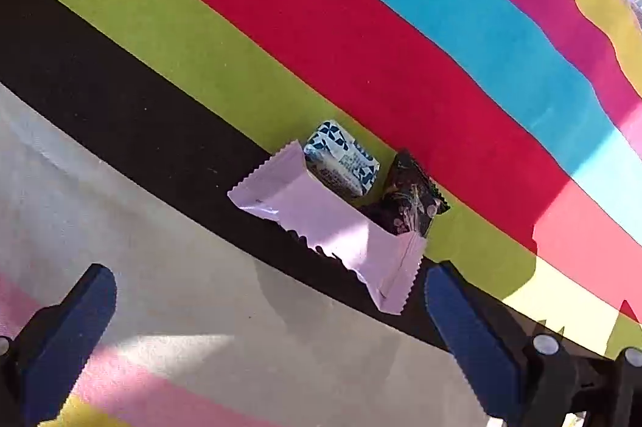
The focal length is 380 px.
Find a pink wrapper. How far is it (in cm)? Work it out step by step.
Position in the image: (281, 191)
Edge pixels: (258, 167), (413, 280)
Span in the image = sqrt((413 - 258)^2 + (280 - 167)^2) = 192 px
Physical span ≈ 8.3 cm
Depth = focal length * physical span / span in the image = 380 * 8.3 / 192 = 16.4 cm
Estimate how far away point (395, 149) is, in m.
0.193
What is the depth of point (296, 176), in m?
0.158
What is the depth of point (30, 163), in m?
0.126
